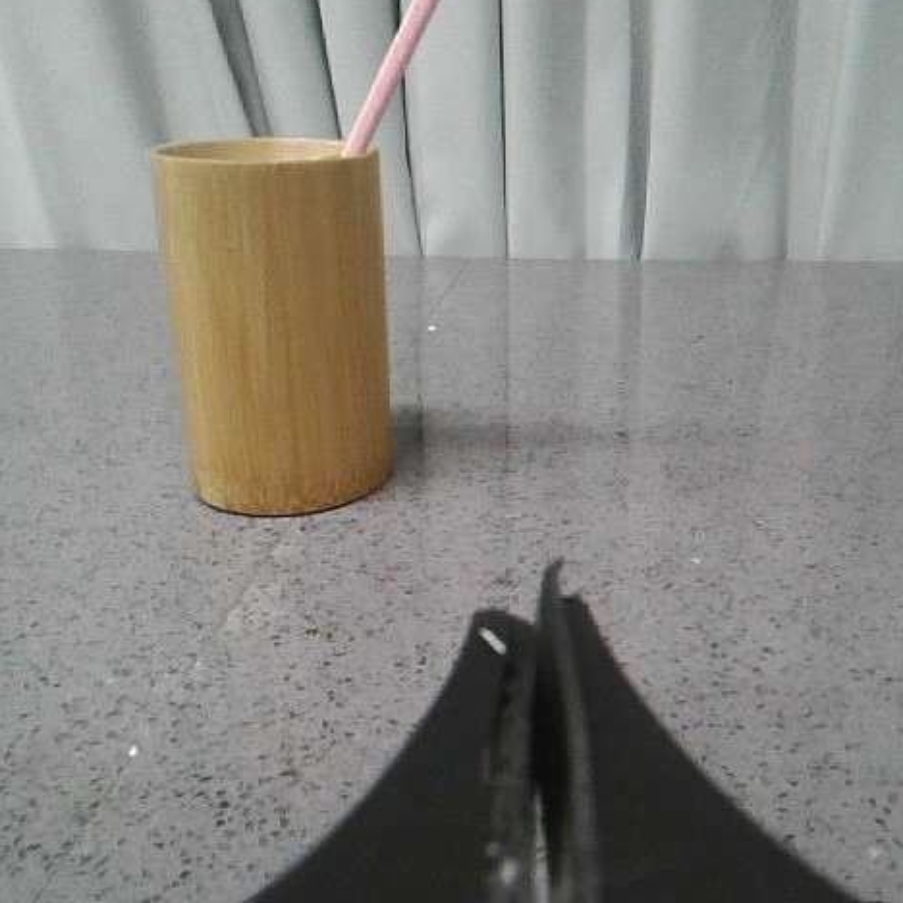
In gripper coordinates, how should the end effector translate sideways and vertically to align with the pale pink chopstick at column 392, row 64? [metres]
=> 0.047 metres left, then 0.069 metres up
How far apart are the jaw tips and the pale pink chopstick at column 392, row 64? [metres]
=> around 0.266 metres
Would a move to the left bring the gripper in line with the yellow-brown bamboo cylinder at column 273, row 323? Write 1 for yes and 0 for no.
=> 1
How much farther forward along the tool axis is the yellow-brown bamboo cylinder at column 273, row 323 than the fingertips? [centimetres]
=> around 22.3 centimetres
